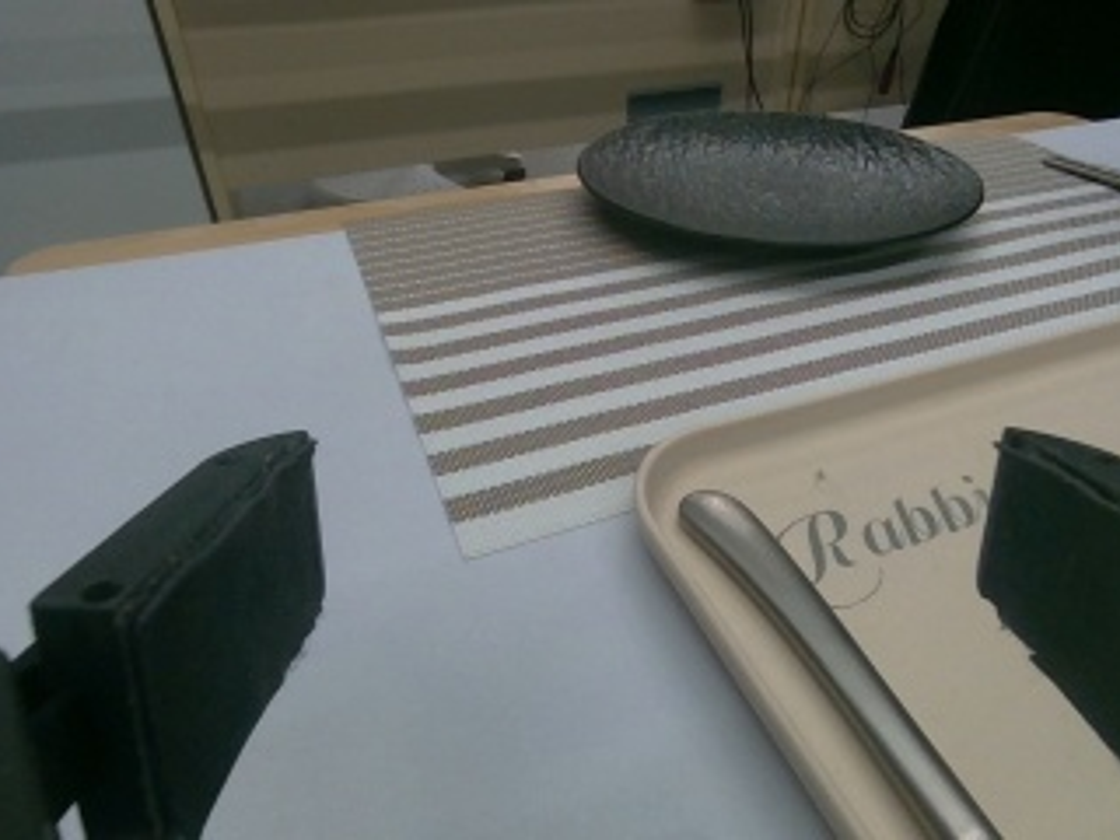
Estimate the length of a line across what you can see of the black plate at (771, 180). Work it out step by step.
Physical span ≈ 20.2 cm
Edge pixels: (579, 164), (980, 193)
Apparent span = √((980 − 579)² + (193 − 164)²) = 402 px
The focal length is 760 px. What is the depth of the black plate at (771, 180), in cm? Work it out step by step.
Distance from the camera = focal length × physical span ÷ apparent span = 760 × 20.2 ÷ 402 = 38.2 cm
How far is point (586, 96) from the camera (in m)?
1.465
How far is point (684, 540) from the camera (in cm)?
20.7
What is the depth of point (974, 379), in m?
0.266
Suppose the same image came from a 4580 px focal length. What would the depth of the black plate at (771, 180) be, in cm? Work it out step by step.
Distance from the camera = focal length × physical span ÷ apparent span = 4580 × 20.2 ÷ 402 = 230.1 cm
